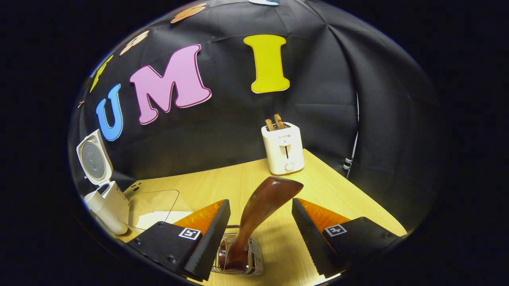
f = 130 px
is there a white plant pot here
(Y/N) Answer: N
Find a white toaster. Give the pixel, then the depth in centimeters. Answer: (283, 147), 38.6 centimeters
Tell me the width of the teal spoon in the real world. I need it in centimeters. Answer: Not found
